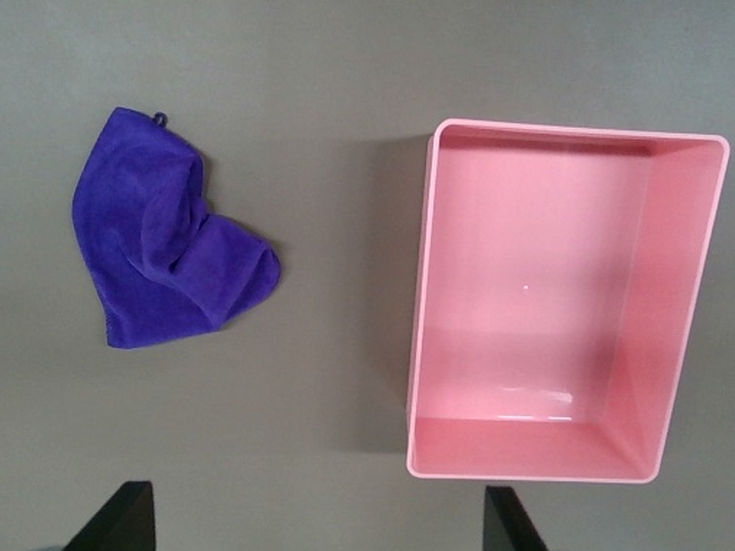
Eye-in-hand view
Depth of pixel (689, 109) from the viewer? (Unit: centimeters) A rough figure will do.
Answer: 55cm
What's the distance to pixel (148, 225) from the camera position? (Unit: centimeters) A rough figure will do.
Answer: 50cm
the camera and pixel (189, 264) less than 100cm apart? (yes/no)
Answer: Yes
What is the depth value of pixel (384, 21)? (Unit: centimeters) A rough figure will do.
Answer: 52cm
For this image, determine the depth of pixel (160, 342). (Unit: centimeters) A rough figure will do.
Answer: 58cm
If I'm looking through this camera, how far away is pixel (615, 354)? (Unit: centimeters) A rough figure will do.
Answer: 60cm
